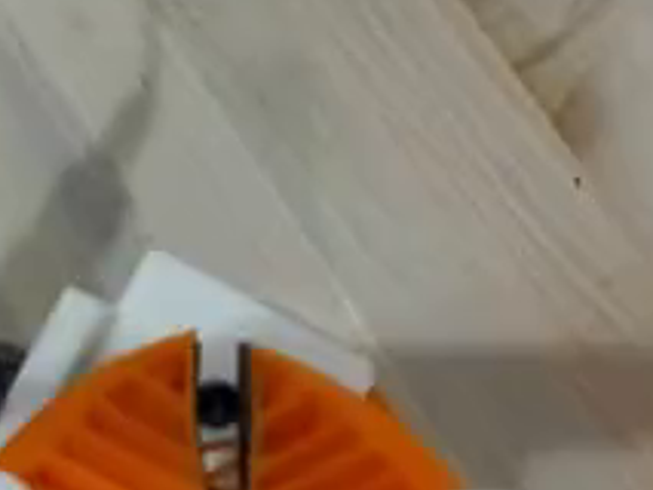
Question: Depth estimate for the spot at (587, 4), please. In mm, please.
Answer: 411

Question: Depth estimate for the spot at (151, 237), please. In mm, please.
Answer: 407

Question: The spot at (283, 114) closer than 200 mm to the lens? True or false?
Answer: false

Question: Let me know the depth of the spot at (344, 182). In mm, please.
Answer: 407

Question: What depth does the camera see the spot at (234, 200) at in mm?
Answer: 407

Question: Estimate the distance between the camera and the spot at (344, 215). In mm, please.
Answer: 405

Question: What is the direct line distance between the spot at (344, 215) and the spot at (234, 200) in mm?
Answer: 40

